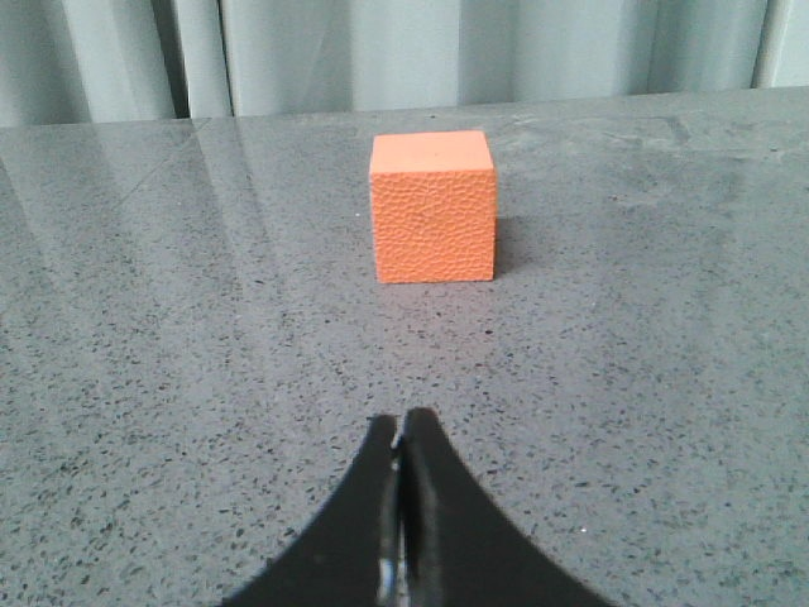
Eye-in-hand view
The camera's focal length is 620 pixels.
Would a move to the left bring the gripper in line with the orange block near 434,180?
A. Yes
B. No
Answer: B
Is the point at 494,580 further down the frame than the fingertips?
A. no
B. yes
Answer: B
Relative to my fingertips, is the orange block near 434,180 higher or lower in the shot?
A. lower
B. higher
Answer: B
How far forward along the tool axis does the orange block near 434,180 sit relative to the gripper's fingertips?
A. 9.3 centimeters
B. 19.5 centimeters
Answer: B
